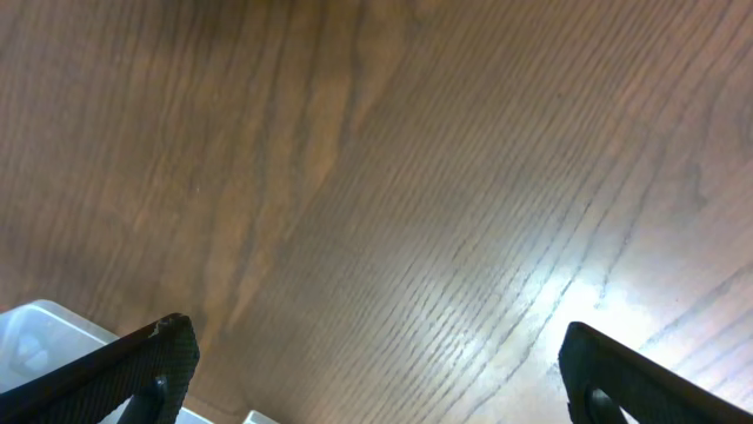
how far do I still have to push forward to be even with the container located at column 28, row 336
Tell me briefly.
Approximately 5in.
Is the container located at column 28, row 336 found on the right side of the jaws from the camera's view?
No
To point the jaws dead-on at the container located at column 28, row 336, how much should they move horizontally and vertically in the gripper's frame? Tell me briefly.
You'd move 9in to the left and 5in down.
